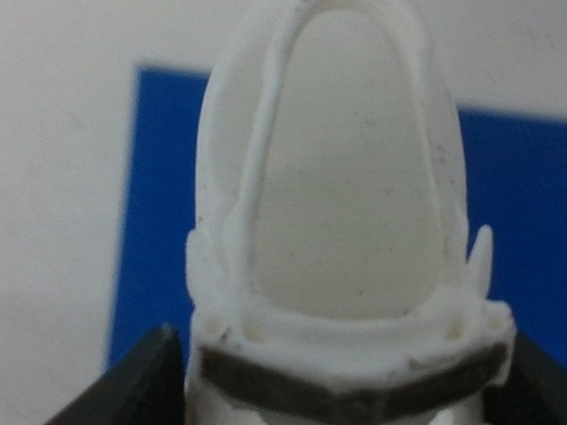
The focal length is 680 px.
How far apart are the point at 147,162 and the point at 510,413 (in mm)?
119

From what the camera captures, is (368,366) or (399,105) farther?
(399,105)

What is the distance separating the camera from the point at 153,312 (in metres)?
0.186

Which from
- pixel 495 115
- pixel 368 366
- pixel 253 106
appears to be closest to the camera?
pixel 368 366

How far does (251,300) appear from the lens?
0.364 feet

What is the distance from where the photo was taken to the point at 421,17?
188mm

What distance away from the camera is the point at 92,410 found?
89 mm

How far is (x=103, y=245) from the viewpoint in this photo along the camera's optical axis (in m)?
0.191

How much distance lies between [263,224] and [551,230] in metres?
0.097

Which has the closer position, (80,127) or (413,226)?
(413,226)

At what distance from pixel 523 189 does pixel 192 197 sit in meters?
0.089

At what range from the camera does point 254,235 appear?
0.387ft

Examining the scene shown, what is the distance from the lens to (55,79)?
19.4 cm

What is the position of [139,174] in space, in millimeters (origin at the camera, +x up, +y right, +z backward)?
(10, -40, -188)

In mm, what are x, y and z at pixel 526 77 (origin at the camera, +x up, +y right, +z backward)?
(36, 65, -184)

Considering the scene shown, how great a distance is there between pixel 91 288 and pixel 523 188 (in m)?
0.120

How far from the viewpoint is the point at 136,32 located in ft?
0.634

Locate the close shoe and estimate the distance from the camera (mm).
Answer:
(334, 221), 116 mm
